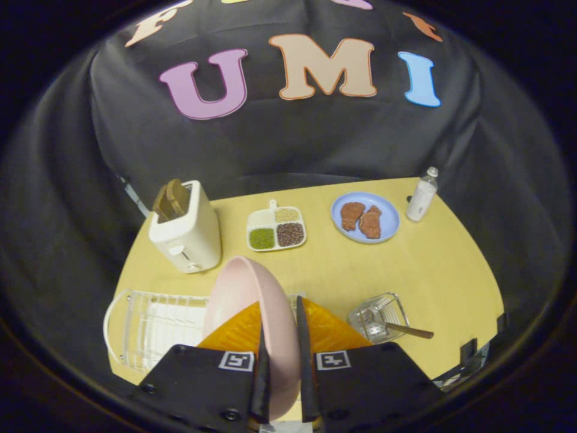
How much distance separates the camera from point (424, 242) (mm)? 469 mm or so.
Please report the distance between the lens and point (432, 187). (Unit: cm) It's 43.1 cm away.
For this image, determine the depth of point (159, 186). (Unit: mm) Depth: 753 mm.
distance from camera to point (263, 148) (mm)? About 695 mm.
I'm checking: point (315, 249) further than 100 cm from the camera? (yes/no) No
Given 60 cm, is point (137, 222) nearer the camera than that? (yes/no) No
